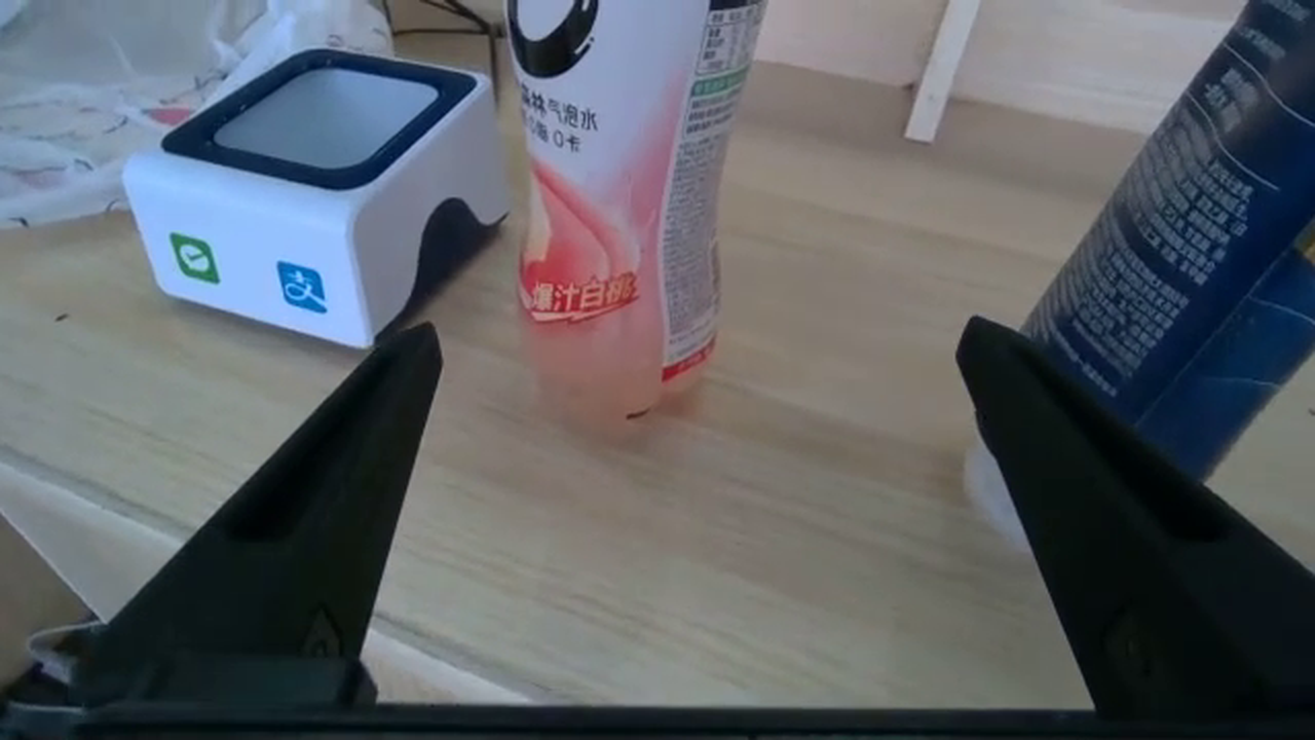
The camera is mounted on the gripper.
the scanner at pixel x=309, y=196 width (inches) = 5.5
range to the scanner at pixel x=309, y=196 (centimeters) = 21.8
